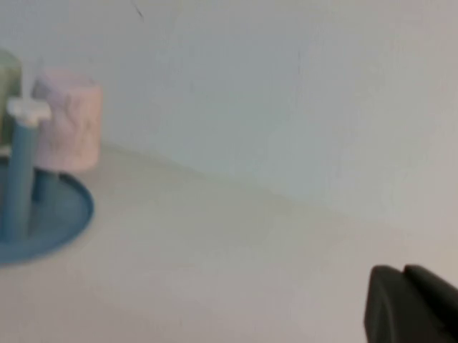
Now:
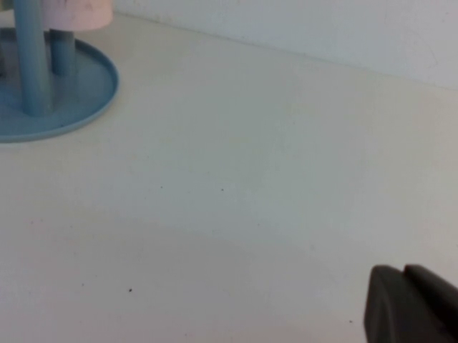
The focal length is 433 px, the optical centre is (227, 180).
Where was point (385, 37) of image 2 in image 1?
[337, 186]
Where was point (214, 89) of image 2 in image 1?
[182, 223]
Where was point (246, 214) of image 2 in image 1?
out of view
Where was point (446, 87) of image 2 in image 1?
[391, 232]
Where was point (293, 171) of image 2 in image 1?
[249, 312]
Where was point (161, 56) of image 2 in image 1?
[137, 187]
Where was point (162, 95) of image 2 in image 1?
[134, 227]
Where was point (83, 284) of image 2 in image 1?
out of view
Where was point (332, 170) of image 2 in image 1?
[286, 312]
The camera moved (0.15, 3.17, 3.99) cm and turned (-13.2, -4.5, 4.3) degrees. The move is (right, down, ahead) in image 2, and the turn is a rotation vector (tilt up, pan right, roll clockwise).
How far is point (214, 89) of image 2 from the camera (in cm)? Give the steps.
Same point in image 1: (182, 223)
Lens distortion: small
Without the rotation = (182, 223) rotated by (13.2, 4.5, -4.3) degrees = (216, 125)
Parallax in y = 125 − 89 = 36 px
Pixels from centre = 125 − 180 = -55 px
Depth = (focal length × move down − pixels from centre × move ahead) ÷ parallax = (433 × 3.17 − (-55) × 3.99) ÷ 36 = (1372.61 − (-219.45)) ÷ 36 = 1592.06 ÷ 36 = 44.2 cm
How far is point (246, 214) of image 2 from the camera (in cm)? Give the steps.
Same point in image 1: out of view, so can't triangulate
Depth by eye ≈ 33.2 cm
